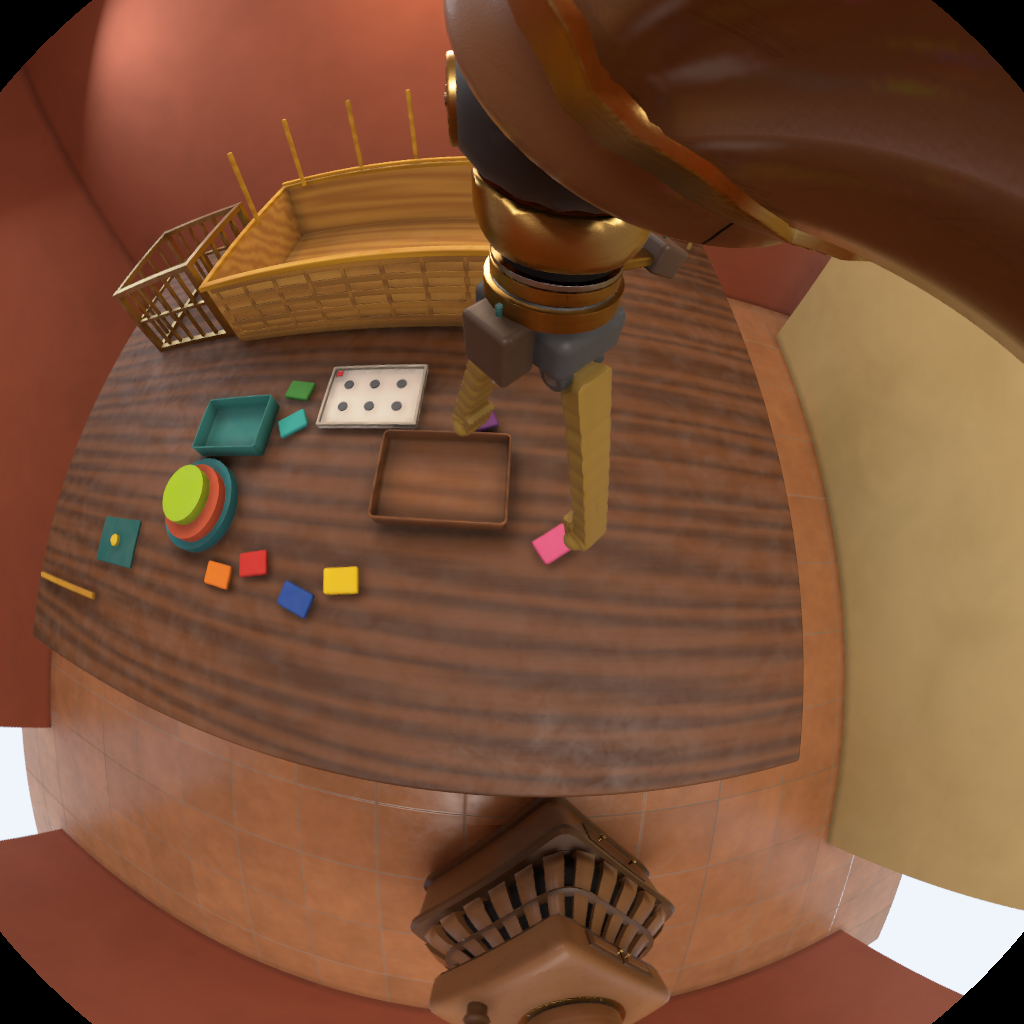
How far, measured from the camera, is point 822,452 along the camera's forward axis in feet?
4.834

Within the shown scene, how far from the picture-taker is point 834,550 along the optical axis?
53.62 inches

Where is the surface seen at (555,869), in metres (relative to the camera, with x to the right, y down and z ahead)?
(0.101, 0.827, 0.659)

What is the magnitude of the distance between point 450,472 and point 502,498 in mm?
99

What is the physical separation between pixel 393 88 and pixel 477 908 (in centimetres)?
268.4

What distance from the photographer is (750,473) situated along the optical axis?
682 mm

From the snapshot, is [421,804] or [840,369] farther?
[840,369]

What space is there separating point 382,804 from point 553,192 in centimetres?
149.1

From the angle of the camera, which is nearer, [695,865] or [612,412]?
[612,412]

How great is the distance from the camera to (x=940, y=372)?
2.419ft

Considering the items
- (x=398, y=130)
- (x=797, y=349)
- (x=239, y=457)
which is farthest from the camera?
(x=797, y=349)

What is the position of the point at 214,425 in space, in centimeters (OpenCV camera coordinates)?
(-64.9, -18.9, 68.8)

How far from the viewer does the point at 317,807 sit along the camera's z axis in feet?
3.298

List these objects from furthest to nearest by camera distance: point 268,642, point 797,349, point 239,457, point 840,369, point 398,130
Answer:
1. point 797,349
2. point 840,369
3. point 398,130
4. point 239,457
5. point 268,642

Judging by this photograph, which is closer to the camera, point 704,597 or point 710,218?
point 710,218

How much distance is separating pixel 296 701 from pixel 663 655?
591 millimetres

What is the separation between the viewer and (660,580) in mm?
610

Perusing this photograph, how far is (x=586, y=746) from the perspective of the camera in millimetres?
522

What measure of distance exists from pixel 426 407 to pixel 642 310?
551 millimetres

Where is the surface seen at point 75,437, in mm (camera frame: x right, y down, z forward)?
(-2531, -432, 1277)

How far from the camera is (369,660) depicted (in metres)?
0.557

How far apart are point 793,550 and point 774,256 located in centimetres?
189.6

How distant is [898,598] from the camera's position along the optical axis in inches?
37.85
